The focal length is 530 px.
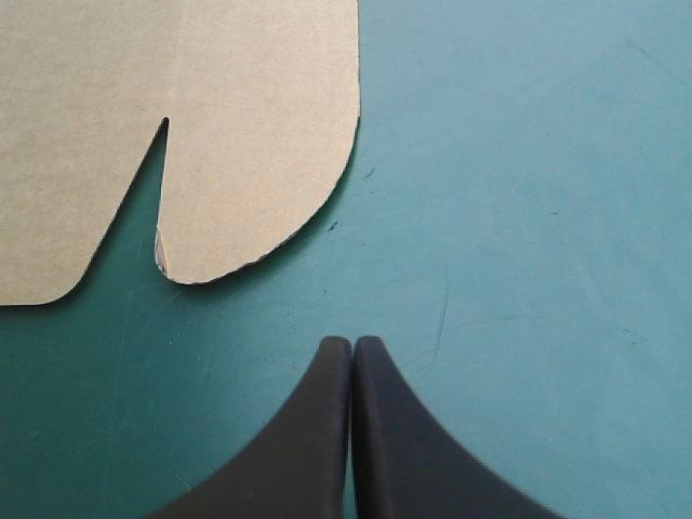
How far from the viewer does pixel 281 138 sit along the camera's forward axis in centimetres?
27.0

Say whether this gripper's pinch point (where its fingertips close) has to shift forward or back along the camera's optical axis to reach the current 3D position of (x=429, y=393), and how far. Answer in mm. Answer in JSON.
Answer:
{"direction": "forward", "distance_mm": 96}

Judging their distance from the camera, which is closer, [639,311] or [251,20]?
[639,311]

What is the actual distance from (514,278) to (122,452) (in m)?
0.179

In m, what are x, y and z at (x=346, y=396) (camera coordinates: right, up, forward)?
(0.000, -0.029, 0.095)

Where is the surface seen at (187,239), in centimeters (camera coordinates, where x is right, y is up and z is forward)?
(-7.4, -0.2, 25.2)

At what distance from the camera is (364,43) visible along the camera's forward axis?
0.292 meters

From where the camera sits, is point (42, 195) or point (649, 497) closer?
point (649, 497)

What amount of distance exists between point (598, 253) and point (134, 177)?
0.726 feet

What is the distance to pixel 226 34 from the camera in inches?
11.78

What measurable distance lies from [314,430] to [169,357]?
16.9 centimetres

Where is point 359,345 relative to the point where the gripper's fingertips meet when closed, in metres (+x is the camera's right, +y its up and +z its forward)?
(0.002, 0.009, -0.010)

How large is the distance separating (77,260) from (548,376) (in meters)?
0.215

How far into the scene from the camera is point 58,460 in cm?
21.8

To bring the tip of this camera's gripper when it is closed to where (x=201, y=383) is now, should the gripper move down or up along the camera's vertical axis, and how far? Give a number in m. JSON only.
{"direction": "down", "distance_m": 0.031}

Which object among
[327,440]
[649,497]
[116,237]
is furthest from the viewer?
[116,237]

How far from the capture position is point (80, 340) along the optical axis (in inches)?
9.34

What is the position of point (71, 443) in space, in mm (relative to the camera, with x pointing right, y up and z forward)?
(-112, -86, 221)

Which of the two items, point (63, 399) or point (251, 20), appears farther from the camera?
point (251, 20)

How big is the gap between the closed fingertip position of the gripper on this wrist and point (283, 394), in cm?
10.9

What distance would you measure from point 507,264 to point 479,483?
0.592 ft

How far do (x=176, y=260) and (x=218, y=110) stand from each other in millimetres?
83

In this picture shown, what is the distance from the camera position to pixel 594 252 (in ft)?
0.779

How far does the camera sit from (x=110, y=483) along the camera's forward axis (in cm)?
21.4

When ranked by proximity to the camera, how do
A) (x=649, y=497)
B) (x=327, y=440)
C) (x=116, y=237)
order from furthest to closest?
(x=116, y=237), (x=649, y=497), (x=327, y=440)

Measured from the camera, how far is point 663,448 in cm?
20.5

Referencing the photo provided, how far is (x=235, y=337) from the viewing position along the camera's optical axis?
0.233m
